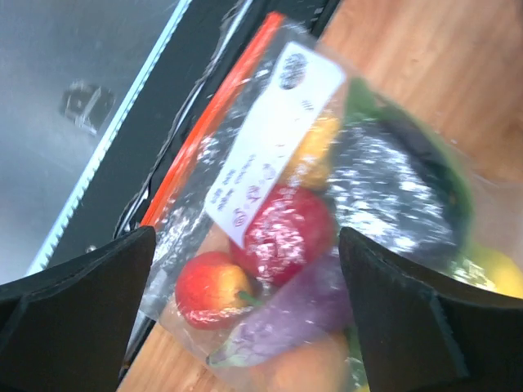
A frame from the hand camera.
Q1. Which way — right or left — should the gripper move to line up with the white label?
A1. right

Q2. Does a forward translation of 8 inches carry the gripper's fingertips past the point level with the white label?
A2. yes

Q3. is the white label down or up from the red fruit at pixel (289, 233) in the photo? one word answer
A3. up

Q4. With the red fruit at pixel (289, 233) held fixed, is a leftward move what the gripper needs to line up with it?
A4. no

